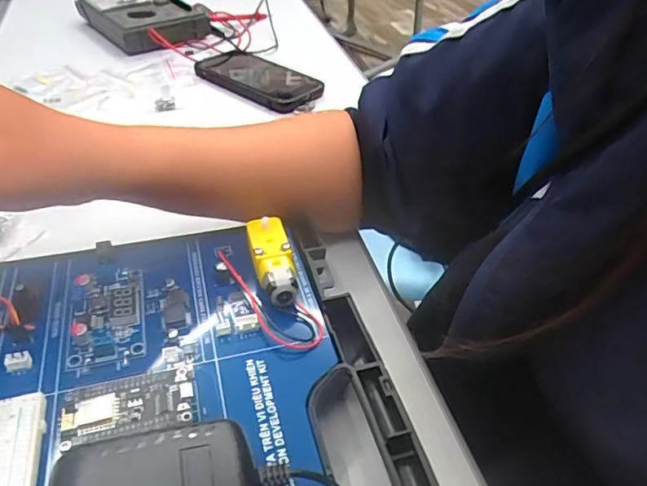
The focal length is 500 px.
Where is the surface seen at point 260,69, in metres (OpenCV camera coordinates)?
(-0.074, -0.203, 0.586)

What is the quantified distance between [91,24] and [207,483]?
0.678 m

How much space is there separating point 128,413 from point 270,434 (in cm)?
6.7

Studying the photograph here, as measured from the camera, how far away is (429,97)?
287 millimetres

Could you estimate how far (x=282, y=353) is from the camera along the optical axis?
0.279m

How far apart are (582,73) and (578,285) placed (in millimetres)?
91

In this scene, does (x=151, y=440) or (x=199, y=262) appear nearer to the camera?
(x=151, y=440)

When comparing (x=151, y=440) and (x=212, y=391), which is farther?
(x=212, y=391)

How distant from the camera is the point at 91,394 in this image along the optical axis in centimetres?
24.0

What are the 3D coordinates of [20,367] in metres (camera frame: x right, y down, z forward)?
(-0.157, 0.064, 0.260)

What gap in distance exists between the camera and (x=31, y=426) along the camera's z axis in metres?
0.230

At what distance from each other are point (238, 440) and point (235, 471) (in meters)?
0.014

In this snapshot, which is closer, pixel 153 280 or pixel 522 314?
pixel 522 314

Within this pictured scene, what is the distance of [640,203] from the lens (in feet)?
0.637

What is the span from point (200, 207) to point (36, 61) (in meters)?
0.808

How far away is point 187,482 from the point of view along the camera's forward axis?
0.192 meters

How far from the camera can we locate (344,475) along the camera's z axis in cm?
26.7

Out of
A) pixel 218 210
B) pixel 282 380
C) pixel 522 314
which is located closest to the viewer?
pixel 522 314

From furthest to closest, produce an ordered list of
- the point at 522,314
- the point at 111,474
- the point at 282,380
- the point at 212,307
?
the point at 212,307 → the point at 282,380 → the point at 522,314 → the point at 111,474

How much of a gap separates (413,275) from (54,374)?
541mm

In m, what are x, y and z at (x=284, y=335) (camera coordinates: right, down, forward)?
(-0.022, 0.053, 0.286)

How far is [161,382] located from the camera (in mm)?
246

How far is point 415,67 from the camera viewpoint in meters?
0.304
